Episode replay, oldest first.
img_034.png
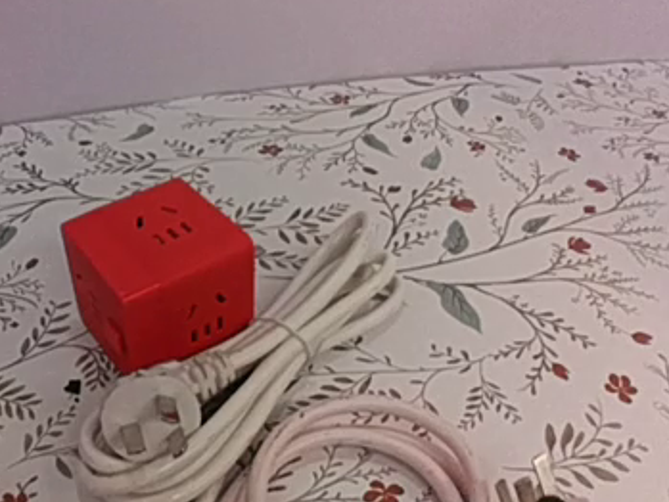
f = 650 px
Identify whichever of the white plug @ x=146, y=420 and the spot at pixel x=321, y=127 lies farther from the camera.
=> The spot at pixel x=321, y=127.
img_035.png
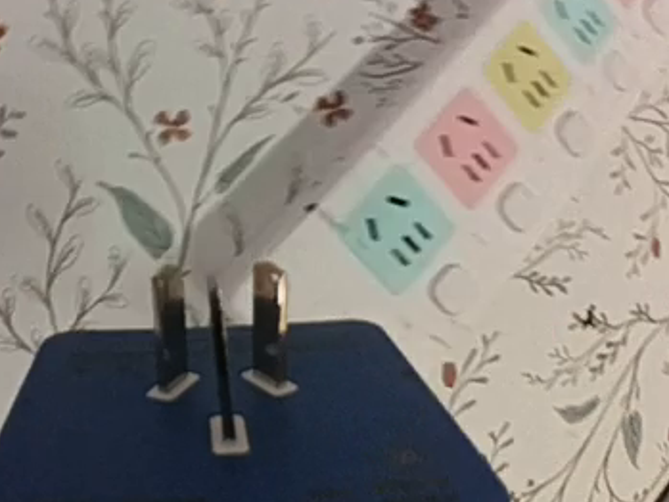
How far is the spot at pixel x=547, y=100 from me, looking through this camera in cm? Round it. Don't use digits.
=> Twenty-five centimetres.
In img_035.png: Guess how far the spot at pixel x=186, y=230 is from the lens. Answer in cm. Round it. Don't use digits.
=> Twenty-three centimetres.
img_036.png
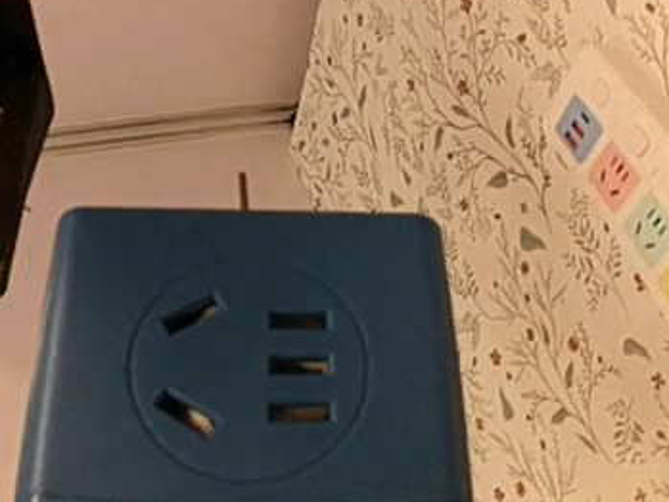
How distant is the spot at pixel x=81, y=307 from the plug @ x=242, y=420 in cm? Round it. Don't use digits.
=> Three centimetres.
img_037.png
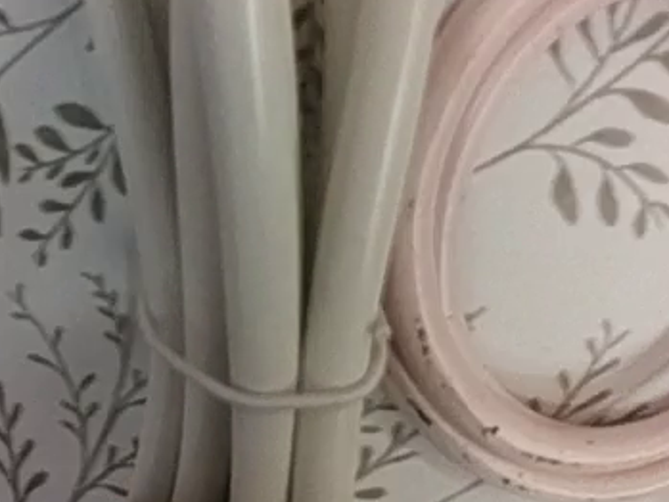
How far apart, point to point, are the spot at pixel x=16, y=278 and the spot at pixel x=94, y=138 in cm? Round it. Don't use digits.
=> Three centimetres.
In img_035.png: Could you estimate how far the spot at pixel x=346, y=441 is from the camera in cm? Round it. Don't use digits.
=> Eight centimetres.
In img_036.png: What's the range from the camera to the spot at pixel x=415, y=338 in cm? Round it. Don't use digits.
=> Nine centimetres.
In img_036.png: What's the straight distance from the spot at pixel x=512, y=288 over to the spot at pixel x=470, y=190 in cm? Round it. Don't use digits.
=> Ten centimetres.
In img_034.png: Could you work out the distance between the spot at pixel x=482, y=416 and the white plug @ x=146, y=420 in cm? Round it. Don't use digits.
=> Fourteen centimetres.
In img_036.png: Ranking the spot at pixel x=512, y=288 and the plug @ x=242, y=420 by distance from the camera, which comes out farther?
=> The spot at pixel x=512, y=288.
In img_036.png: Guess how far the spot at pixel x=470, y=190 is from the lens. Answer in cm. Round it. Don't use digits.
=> Fifty-eight centimetres.
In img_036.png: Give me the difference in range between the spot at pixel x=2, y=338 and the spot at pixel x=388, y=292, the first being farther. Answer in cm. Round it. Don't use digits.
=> Sixty-three centimetres.
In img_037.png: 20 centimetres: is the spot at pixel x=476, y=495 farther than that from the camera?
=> No.
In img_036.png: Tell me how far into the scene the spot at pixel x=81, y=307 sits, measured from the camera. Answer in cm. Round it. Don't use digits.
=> Eight centimetres.
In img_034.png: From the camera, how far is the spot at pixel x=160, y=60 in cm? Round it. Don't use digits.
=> Forty-four centimetres.
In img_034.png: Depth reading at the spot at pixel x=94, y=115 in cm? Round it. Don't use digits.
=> Forty-four centimetres.
